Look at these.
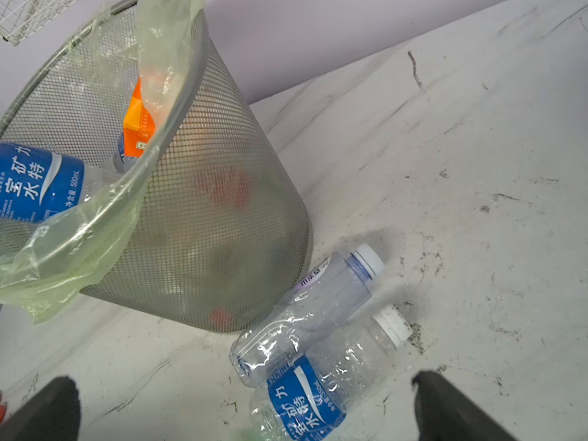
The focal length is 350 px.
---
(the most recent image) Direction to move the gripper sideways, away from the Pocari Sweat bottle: right.
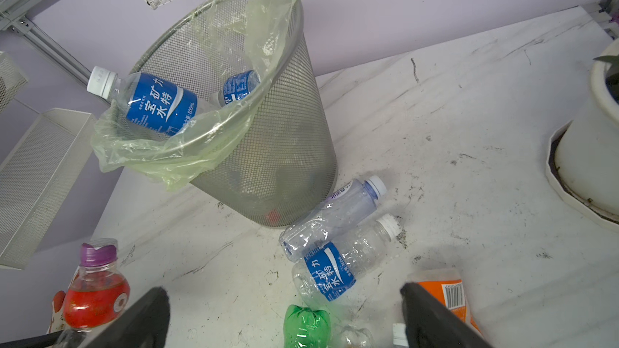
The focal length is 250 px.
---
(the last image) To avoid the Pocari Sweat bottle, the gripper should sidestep right.
